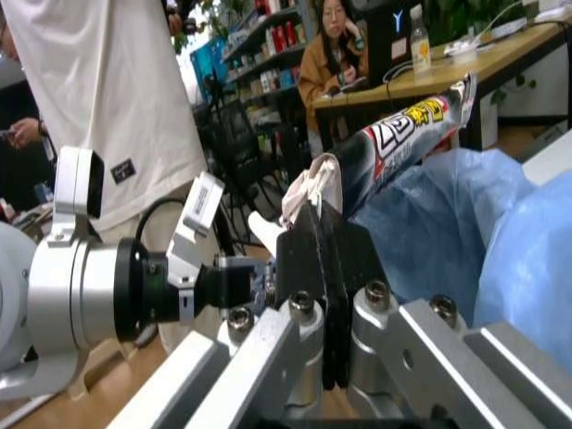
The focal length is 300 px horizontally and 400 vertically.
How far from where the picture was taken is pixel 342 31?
1.77m

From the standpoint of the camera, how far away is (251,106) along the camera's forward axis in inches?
138.79

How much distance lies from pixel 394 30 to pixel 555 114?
1739 mm

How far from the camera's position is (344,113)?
1.55 meters

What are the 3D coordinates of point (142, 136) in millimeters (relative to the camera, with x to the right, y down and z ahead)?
(-316, -128, 659)

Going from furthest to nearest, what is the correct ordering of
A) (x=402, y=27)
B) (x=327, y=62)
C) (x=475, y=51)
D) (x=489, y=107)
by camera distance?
(x=489, y=107) > (x=327, y=62) > (x=402, y=27) > (x=475, y=51)

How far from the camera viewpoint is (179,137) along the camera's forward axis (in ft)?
2.24

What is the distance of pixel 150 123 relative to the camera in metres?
0.66

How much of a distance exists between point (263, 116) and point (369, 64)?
1991 millimetres

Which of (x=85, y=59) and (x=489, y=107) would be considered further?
(x=489, y=107)

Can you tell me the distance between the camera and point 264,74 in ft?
9.91

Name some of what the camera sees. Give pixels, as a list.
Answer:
- long dark wrapper (399, 142)

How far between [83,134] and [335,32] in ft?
4.90

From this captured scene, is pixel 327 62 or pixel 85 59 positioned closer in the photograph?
pixel 85 59

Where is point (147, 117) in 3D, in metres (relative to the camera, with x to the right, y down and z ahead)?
(-0.302, -0.160, 0.657)

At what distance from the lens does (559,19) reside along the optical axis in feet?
3.75

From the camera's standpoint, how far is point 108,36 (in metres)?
0.62

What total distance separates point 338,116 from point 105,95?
1.19 m
